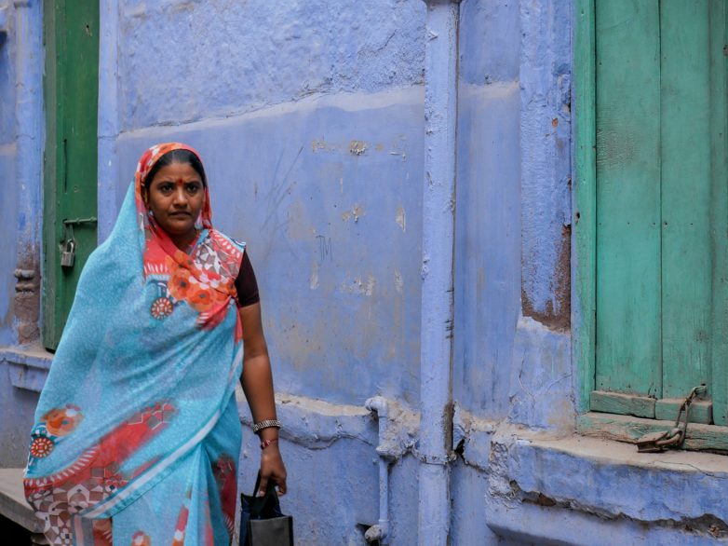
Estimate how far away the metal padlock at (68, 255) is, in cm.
724.6
